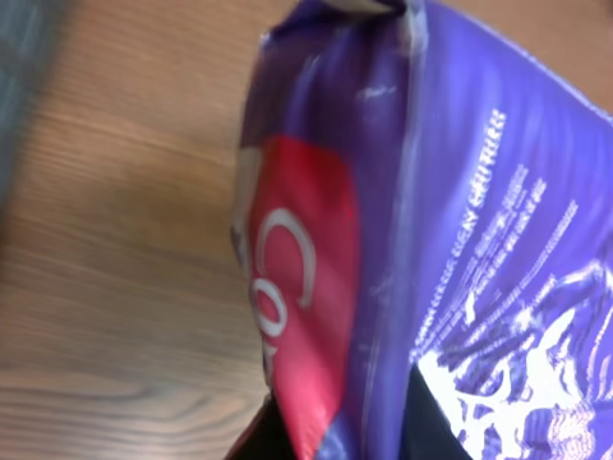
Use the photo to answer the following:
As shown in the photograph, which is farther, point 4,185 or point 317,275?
point 4,185

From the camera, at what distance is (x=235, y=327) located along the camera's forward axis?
291 millimetres

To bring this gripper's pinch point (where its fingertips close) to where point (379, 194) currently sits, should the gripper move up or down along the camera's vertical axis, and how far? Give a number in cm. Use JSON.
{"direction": "up", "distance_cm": 3.8}

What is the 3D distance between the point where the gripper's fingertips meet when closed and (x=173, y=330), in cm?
21.5

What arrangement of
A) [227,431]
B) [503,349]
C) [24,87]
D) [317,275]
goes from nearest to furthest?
[317,275] → [503,349] → [24,87] → [227,431]

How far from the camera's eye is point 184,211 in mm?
283

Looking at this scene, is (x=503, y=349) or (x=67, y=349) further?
(x=67, y=349)

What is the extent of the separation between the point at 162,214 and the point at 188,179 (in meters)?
0.028

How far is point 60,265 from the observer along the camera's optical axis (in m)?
0.273

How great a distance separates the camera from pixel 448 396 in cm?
8.7

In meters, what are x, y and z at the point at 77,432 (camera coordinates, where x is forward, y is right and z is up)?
(0.278, -0.147, -0.131)

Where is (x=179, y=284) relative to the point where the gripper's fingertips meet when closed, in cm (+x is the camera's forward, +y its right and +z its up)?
(19.0, -9.1, -0.2)

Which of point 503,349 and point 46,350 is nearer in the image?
point 503,349

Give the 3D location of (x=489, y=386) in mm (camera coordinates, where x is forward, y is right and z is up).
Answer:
(93, 43, -36)

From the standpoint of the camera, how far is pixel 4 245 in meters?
0.268

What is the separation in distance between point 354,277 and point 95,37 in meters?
0.292

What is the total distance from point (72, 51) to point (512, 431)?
30.6cm

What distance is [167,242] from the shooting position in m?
0.282

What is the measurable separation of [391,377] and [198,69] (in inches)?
10.96

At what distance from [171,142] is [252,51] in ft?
0.269

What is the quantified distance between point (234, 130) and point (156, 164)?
2.17 inches

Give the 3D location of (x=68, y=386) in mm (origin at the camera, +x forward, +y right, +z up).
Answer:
(277, -152, -100)

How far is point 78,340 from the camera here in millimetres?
276

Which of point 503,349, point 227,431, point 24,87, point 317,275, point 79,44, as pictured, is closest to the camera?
point 317,275

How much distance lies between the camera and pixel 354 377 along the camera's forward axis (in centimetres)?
4.6

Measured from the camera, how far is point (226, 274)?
0.289 meters

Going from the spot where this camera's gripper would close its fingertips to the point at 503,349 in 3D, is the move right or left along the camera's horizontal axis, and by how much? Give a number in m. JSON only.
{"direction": "right", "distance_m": 0.039}
